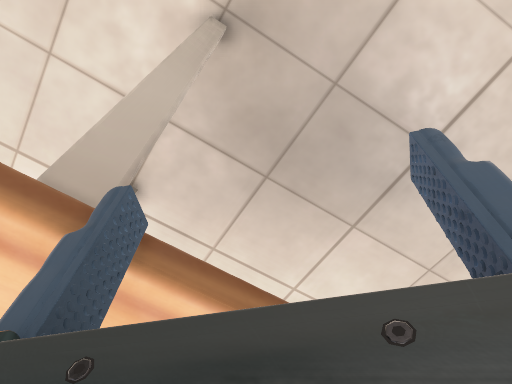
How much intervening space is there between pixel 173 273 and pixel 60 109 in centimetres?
94.7

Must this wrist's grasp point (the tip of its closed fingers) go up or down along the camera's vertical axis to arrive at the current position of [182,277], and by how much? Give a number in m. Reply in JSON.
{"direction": "down", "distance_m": 0.045}

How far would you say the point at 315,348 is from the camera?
0.057 metres

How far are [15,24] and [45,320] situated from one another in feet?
3.326

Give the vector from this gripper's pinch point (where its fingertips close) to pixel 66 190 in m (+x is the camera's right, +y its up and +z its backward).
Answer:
(-0.116, -0.003, -0.077)

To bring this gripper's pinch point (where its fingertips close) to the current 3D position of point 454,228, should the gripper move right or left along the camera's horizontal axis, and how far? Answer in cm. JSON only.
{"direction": "right", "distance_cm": 5.0}

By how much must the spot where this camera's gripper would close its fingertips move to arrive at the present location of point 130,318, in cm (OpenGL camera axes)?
(-6.7, -6.7, -4.2)

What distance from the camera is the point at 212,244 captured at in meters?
1.188

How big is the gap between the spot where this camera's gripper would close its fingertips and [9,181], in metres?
0.117

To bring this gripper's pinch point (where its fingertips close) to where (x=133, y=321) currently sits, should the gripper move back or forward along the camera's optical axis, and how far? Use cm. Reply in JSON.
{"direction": "forward", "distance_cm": 4.3}

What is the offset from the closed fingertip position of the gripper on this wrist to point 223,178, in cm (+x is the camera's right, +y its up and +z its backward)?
(-9.3, 3.3, -91.6)

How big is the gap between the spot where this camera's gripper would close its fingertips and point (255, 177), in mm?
912

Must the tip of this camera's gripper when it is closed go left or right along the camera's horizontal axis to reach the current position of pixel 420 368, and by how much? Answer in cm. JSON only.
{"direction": "right", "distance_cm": 1.7}

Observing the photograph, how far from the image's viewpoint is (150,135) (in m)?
0.331

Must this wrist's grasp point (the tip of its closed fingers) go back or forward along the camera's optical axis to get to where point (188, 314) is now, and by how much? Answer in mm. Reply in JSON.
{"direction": "forward", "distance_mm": 39}

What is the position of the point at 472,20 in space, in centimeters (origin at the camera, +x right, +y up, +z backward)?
(46.8, 37.1, -84.7)

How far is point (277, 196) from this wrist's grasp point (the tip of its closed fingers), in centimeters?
94.2

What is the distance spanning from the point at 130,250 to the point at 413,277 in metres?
1.235

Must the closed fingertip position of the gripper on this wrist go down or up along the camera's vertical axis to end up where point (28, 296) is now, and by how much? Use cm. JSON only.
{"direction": "down", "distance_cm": 3.2}

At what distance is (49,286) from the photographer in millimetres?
107
